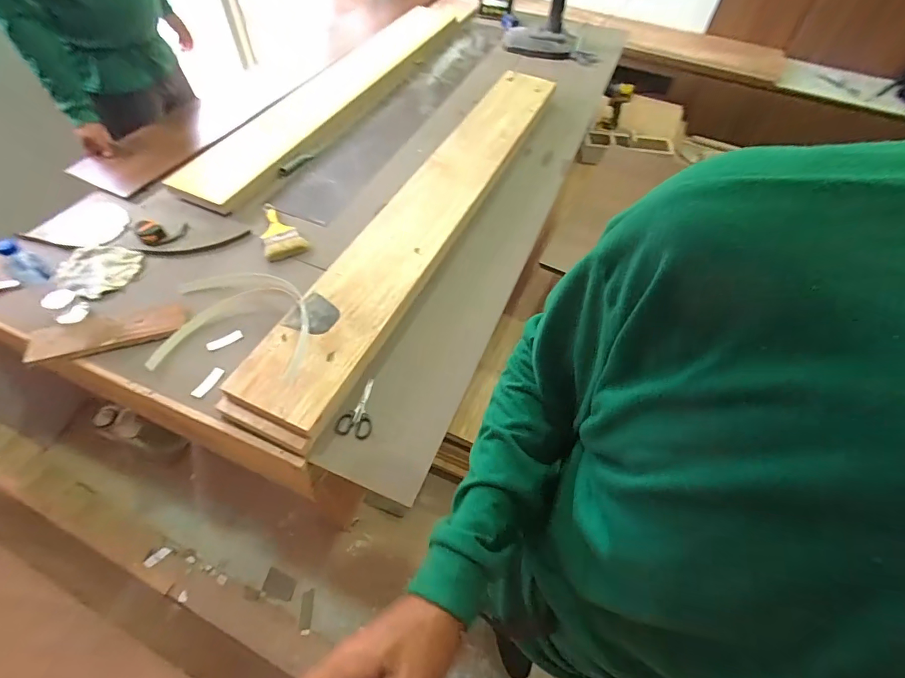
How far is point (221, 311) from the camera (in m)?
0.912
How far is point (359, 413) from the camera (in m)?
0.887
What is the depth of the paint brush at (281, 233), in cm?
117.3
